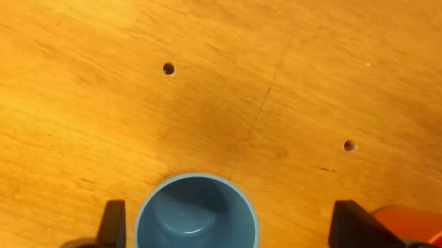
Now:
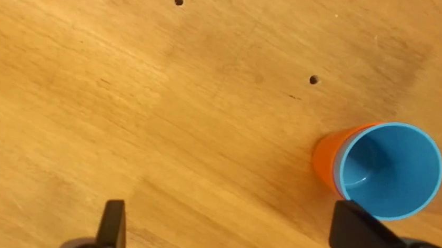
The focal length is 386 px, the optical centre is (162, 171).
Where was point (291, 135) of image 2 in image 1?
[329, 215]
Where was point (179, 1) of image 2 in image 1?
[169, 69]
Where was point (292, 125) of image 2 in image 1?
[329, 203]
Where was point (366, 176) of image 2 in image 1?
out of view
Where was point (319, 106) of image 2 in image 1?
[359, 176]
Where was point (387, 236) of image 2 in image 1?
on the gripper
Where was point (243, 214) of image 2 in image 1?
out of view
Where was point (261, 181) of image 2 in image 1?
out of view
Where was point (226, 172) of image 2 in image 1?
out of view
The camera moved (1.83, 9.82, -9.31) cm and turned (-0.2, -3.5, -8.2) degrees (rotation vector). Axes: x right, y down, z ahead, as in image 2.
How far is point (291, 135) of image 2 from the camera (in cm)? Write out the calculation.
Same point in image 1: (329, 215)
Lens distortion: small
Without the rotation = (329, 215) rotated by (0.2, 3.5, 8.2) degrees = (349, 241)
Disparity in y = 241 - 135 = 106 px
Pixels from centre = 241 - 171 = 70 px
Depth = (focal length · move down - pixels from centre · move ahead) / disparity = (386 · 9.82 - 70 · (-9.31)) / 106 = (3790.52 - (-651.7)) / 106 = 4442.22 / 106 = 41.9 cm
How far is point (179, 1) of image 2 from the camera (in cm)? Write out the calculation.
Same point in image 1: (169, 69)
Lens distortion: small
Without the rotation = (169, 69) rotated by (0.2, 3.5, 8.2) degrees = (207, 71)
Disparity in y = 71 - 1 = 70 px
Pixels from centre = 71 - 171 = -100 px
Depth = (focal length · move down - pixels from centre · move ahead) / disparity = (386 · 9.82 - (-100) · (-9.31)) / 70 = (3790.52 - 931) / 70 = 2859.52 / 70 = 40.9 cm
